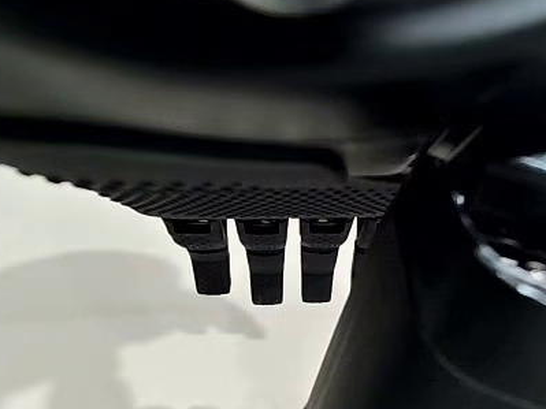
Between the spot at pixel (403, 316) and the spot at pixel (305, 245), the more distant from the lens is the spot at pixel (305, 245).
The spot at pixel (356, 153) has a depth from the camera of 63 mm.
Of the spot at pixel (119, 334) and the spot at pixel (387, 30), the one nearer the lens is the spot at pixel (387, 30).
